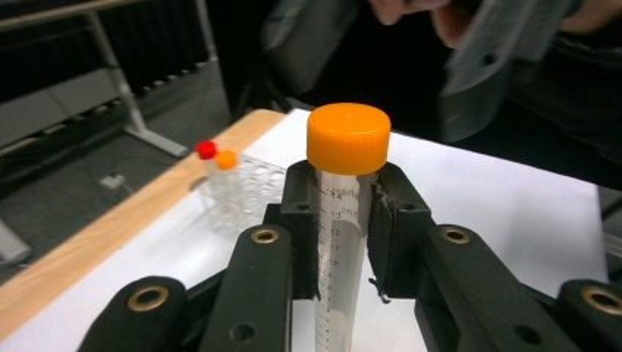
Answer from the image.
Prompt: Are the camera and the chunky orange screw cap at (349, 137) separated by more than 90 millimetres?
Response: no

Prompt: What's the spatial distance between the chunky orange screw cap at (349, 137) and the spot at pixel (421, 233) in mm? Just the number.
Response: 26

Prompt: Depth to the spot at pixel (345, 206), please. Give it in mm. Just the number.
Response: 80

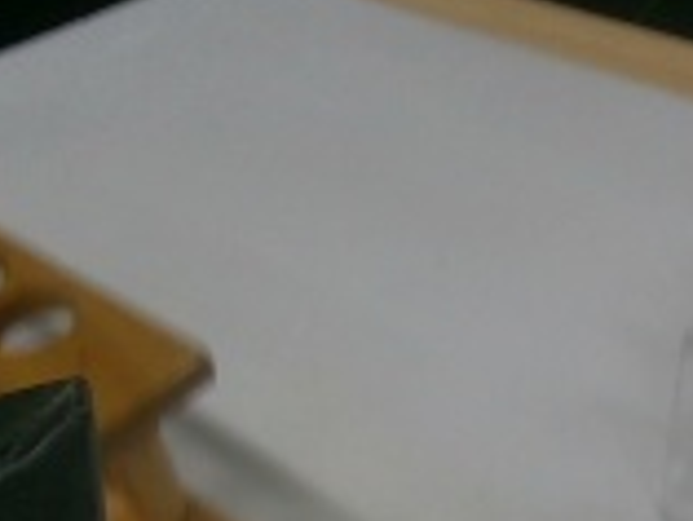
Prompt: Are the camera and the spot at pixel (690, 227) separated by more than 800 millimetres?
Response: no

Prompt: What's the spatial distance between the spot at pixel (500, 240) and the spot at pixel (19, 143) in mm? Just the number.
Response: 254

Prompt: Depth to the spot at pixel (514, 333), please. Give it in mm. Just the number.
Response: 345

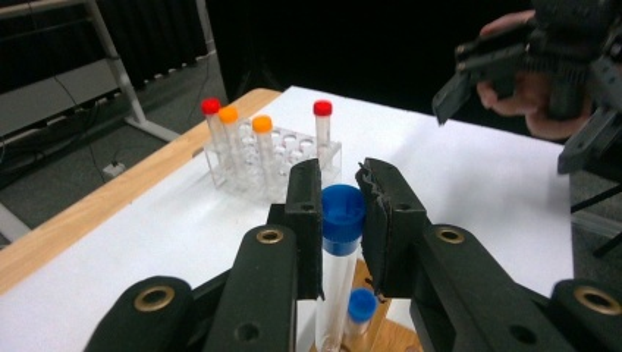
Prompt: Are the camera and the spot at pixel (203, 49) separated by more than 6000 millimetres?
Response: no

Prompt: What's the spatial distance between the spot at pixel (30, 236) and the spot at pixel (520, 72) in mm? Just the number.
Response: 580

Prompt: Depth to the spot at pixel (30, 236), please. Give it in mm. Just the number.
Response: 412

